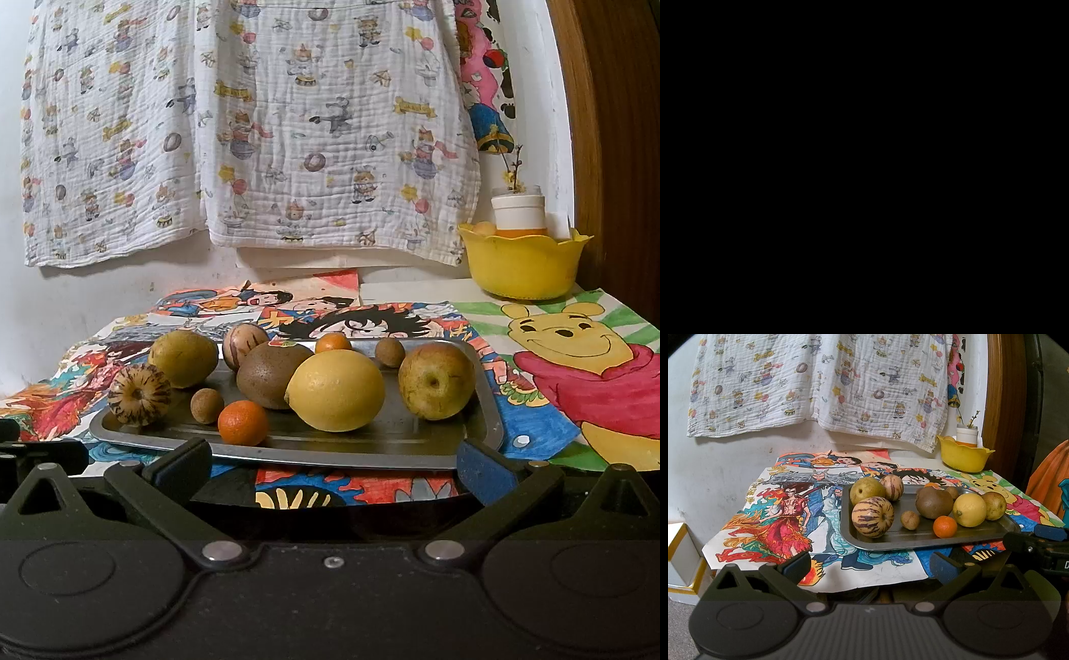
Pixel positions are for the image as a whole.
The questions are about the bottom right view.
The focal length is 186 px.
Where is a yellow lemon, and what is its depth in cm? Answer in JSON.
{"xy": [969, 510], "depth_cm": 24.9}
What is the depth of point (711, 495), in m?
0.542
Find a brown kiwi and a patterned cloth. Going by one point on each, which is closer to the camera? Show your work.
Brown kiwi: at (934, 503), depth ≈ 26.8 cm
Patterned cloth: at (818, 384), depth ≈ 46.1 cm
Comparison: 26.8 < 46.1
Closer to the camera: brown kiwi
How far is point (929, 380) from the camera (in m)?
0.518
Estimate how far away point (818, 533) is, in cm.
24.5
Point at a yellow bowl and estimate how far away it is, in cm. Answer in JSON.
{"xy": [963, 457], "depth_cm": 53.8}
